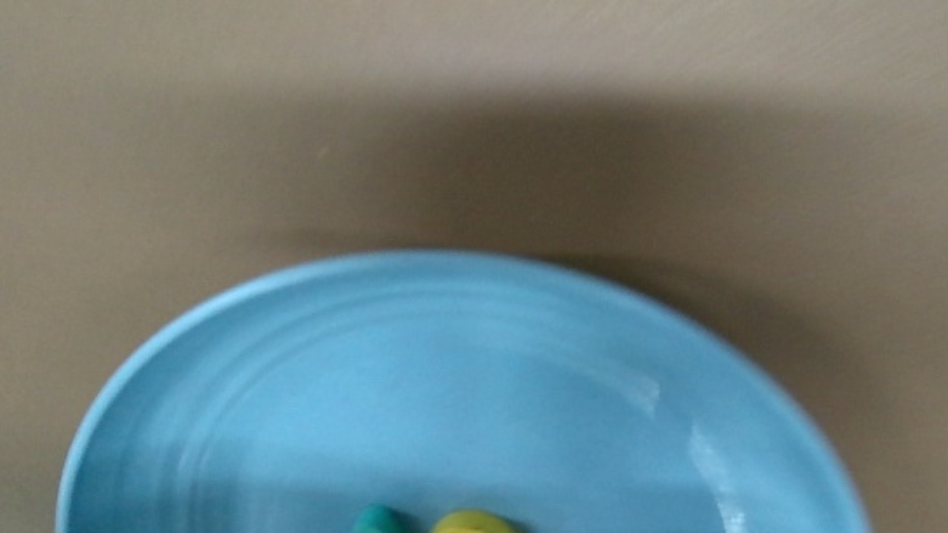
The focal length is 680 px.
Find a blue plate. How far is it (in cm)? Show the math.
Pixel: (675, 394)
Edges: (56, 514), (863, 514)
Size in the image = 863 − 56 = 807 px
True size ≈ 18.3 cm
Distance = focal length × true size / size in the image = 680 × 18.3 / 807 = 15.4 cm
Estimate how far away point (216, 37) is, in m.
0.134
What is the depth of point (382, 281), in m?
0.142
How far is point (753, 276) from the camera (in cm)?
14.8
